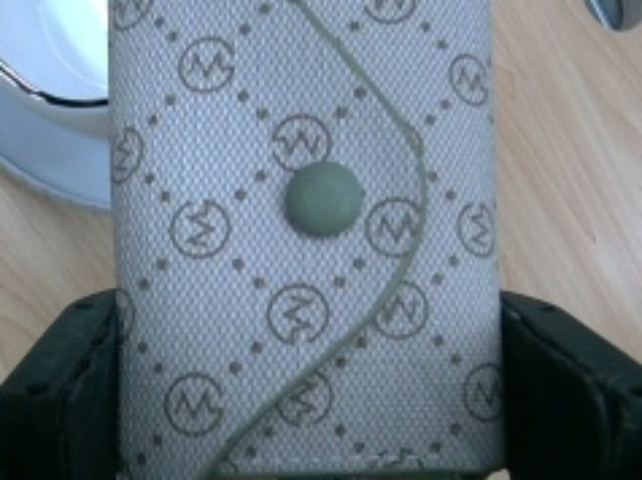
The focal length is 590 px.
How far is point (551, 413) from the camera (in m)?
0.07
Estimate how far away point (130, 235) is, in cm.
7.5
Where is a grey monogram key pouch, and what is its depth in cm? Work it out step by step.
Position in the image: (306, 211)
Edge pixels: (117, 245), (494, 237)
Apparent size = sqrt((494 - 117)**2 + (245 - 237)**2) = 377 px
Physical size ~ 5.0 cm
Depth = focal length * physical size / apparent size = 590 * 5.0 / 377 = 7.8 cm
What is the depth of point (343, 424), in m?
0.07
